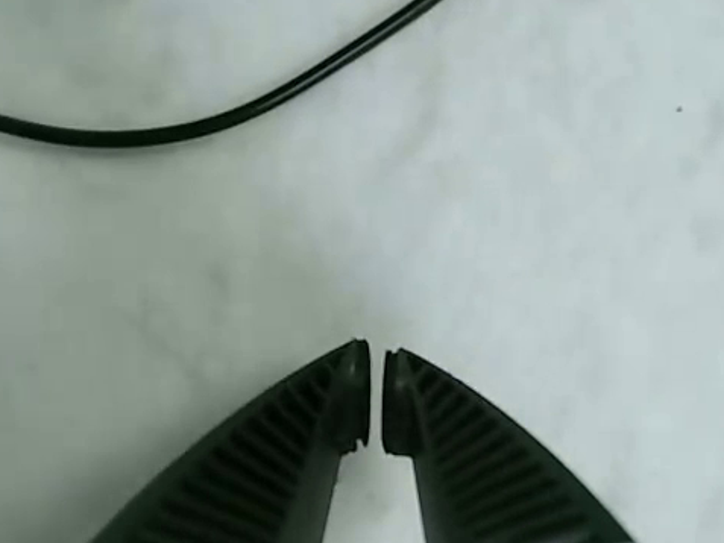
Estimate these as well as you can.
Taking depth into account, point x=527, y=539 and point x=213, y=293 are 9 cm apart.
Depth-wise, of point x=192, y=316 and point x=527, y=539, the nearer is point x=527, y=539.
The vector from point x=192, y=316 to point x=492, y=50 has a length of 9 cm.
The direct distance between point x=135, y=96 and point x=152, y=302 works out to 5 cm.
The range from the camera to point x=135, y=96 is 16 cm.
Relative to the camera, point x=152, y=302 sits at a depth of 16 cm.
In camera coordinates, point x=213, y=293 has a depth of 16 cm.
